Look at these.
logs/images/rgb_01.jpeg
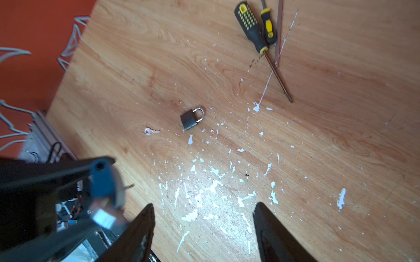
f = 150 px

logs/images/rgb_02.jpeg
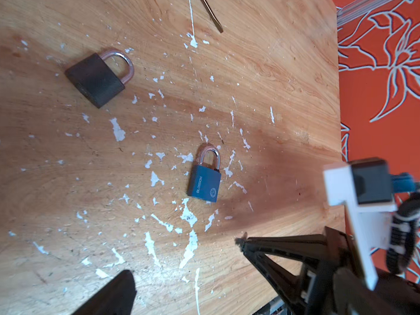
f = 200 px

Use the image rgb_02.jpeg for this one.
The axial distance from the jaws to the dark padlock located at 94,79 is 11 cm.
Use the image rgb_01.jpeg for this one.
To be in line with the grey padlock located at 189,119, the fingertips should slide 3 cm to the left.
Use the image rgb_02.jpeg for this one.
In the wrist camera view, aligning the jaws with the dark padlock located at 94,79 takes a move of 11 cm to the left and 7 cm up.
